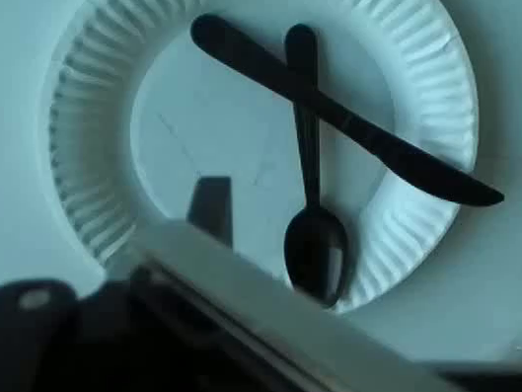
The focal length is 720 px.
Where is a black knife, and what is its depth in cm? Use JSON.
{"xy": [229, 45], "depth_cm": 35.8}
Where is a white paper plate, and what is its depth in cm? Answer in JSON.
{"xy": [158, 119], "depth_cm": 37.3}
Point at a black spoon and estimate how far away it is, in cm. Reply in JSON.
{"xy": [316, 240], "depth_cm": 39.5}
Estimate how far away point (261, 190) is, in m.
0.392
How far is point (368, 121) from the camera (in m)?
0.386
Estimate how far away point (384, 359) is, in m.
0.087
